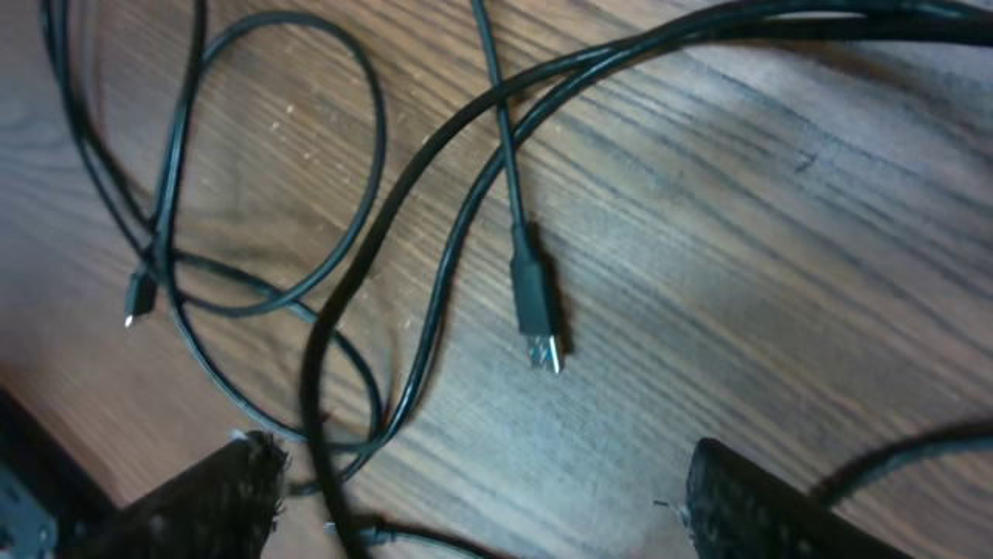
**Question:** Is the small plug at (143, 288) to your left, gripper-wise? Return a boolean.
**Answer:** True

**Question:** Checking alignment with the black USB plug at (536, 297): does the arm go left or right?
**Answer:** Right

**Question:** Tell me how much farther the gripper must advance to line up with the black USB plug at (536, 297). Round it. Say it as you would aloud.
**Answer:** Seven centimetres

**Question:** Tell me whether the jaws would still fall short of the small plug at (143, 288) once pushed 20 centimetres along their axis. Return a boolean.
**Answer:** False

